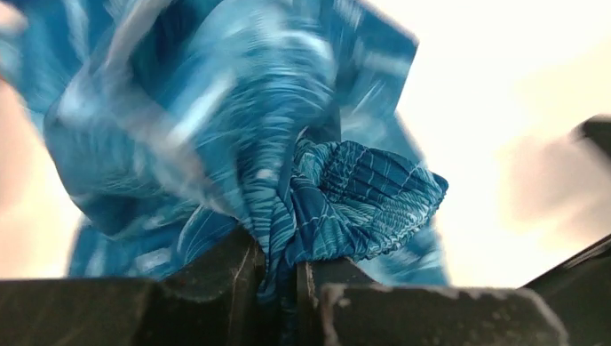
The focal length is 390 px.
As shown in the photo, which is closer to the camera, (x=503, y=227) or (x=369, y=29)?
(x=369, y=29)

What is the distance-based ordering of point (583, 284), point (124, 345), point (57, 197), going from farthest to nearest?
point (583, 284)
point (57, 197)
point (124, 345)

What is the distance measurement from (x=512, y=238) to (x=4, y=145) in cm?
38.5

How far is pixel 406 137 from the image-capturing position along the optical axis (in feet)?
0.984

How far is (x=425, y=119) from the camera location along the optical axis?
305mm

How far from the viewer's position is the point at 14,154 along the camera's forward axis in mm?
244

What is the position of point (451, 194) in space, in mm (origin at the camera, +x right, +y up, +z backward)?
(117, -17, -311)

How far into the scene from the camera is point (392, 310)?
32mm

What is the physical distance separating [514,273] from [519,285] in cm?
1.1

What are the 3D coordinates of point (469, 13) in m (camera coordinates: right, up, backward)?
(0.133, 0.129, -0.312)

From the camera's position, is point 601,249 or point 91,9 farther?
point 601,249

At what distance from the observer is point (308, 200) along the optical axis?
4.38 inches

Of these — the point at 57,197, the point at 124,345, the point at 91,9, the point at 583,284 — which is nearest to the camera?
the point at 124,345

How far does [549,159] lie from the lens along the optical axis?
33.1 cm

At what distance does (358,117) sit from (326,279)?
20.4cm

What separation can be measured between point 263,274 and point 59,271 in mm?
237

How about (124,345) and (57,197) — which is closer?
(124,345)

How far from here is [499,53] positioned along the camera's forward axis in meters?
0.318

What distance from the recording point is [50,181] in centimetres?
24.9

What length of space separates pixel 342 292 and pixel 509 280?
0.345m

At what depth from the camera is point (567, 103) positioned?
0.334 metres

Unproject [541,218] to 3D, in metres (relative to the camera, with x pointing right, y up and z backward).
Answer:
(0.201, -0.039, -0.330)

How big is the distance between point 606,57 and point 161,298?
431 millimetres
